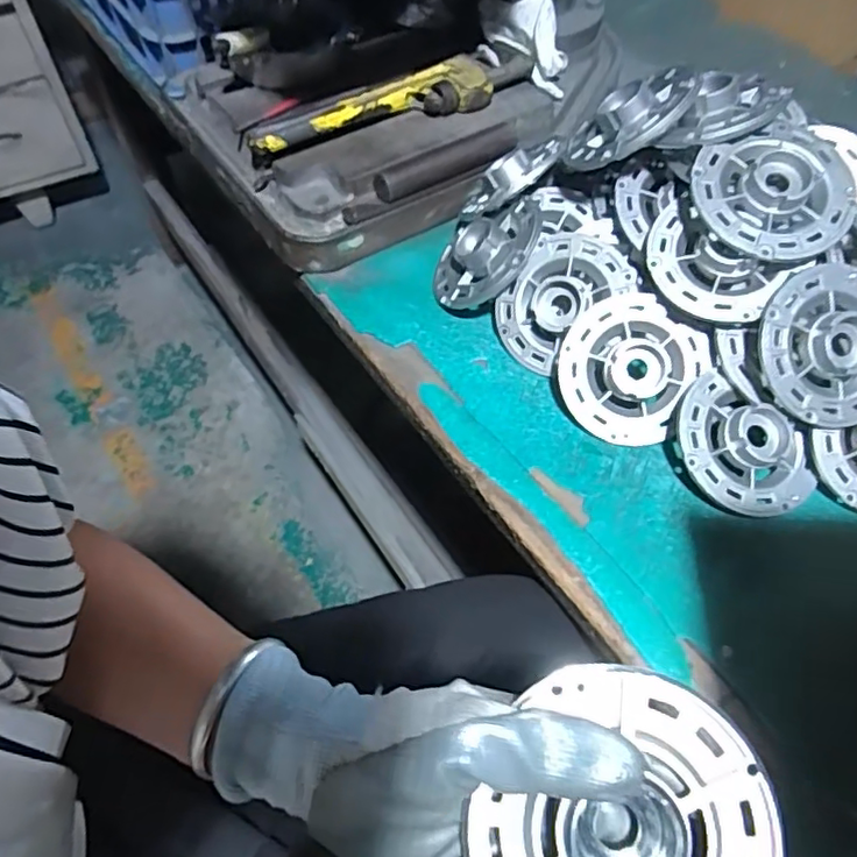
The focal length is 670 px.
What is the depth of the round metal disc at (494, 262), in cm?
56.9
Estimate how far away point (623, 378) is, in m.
0.490
